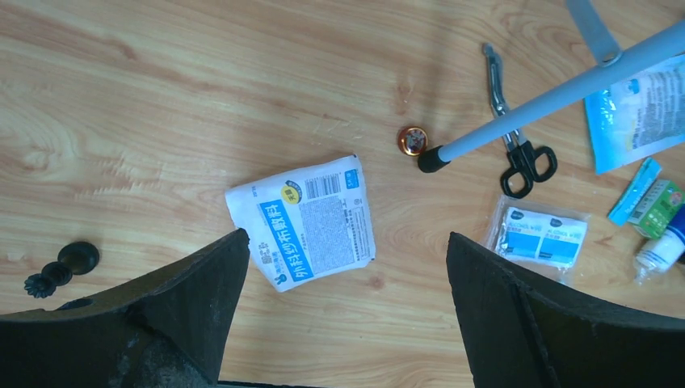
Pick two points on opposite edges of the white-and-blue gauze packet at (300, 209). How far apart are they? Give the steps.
Real span ≈ 9.4 cm
Opposite edges: (289, 170), (321, 277)
Apparent span = √((321 − 289)² + (277 − 170)²) = 112 px
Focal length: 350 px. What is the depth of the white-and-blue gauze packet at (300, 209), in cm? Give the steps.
Depth = focal length × real span / apparent span = 350 × 9.4 / 112 = 29.4 cm
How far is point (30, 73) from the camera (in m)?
0.24
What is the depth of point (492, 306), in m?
0.10
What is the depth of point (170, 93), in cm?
25.8
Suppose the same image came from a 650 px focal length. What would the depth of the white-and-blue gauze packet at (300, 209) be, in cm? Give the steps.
Depth = focal length × real span / apparent span = 650 × 9.4 / 112 = 54.6 cm
